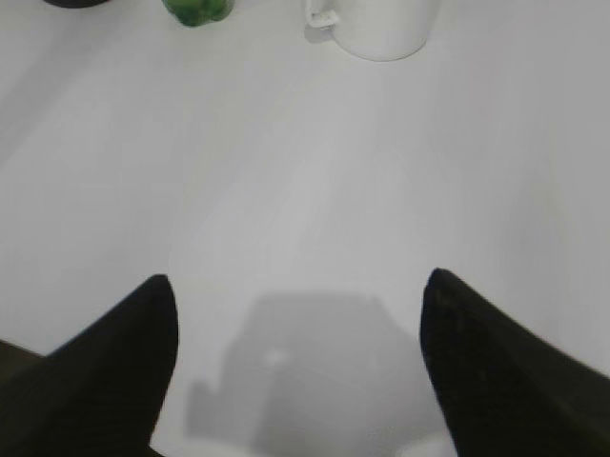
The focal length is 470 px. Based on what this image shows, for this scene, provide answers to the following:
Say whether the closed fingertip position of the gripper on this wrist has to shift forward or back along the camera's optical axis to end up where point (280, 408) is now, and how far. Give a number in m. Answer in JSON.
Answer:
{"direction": "forward", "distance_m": 0.129}

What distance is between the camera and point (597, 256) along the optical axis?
0.291m

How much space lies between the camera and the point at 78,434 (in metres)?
0.070

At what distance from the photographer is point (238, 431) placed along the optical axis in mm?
245

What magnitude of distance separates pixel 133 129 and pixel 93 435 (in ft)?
1.004

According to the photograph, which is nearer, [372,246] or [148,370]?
[148,370]

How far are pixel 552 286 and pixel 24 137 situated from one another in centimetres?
37.4

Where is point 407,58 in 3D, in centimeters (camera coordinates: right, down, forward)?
(8.2, -12.5, 38.5)

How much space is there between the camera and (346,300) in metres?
0.280

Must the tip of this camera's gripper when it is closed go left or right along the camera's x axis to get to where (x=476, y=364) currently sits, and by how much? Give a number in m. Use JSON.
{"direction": "right", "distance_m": 0.034}

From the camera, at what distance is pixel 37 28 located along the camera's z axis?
410 millimetres

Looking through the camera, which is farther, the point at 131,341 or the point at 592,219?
the point at 592,219

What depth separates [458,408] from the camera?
100 mm

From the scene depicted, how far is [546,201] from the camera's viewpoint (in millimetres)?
312

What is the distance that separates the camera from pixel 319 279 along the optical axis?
287 millimetres

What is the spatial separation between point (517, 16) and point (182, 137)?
30.2cm

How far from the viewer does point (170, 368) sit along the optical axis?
114mm

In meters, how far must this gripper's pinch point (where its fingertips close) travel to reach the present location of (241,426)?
0.156

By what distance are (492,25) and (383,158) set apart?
0.571ft

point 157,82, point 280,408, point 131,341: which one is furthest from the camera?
point 157,82

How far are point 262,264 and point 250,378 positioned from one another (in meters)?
0.068

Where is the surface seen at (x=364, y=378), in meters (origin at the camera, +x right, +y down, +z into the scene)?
(0.031, 0.092, 0.257)

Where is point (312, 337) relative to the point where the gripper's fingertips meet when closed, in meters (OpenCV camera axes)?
(0.004, 0.047, 0.148)

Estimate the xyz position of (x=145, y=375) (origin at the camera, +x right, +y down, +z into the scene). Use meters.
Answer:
(-0.034, 0.035, 0.099)

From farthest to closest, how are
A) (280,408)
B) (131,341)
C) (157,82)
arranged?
(157,82)
(280,408)
(131,341)

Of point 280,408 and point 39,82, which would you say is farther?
point 39,82

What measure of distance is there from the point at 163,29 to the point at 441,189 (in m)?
0.273
